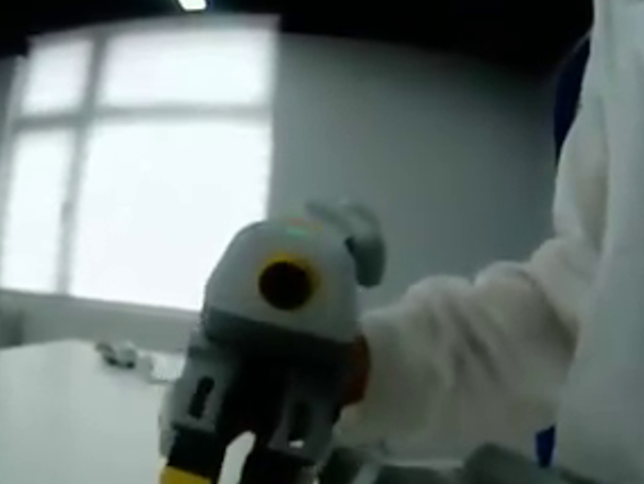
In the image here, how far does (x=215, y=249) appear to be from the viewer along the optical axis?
2400mm

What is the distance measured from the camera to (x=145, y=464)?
687mm

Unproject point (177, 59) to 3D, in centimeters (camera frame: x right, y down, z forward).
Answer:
(-73.9, -107.3, 252.9)

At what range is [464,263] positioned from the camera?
2380mm

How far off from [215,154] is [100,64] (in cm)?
95.6

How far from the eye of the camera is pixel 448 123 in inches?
97.48

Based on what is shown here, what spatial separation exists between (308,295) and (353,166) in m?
2.25

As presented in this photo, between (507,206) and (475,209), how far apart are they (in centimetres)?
18.8

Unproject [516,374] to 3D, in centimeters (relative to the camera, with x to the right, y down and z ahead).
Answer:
(15.5, 8.9, 34.0)

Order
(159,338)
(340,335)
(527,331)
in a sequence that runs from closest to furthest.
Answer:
(340,335) < (527,331) < (159,338)

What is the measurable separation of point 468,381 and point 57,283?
256.9cm

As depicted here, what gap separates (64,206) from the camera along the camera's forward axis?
7.889 feet

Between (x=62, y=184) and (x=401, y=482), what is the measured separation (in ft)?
7.64

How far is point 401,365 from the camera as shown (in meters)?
0.31

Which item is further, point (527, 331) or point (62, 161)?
point (62, 161)

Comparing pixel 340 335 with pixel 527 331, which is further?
pixel 527 331

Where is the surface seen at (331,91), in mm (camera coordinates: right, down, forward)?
(85, -803, 2489)

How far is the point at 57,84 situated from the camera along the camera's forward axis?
8.256 ft

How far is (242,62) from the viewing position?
253.0cm

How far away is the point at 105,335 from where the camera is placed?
2341 mm

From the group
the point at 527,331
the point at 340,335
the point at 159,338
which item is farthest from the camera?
the point at 159,338

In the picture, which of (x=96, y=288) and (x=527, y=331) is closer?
(x=527, y=331)

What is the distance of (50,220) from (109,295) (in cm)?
58.4
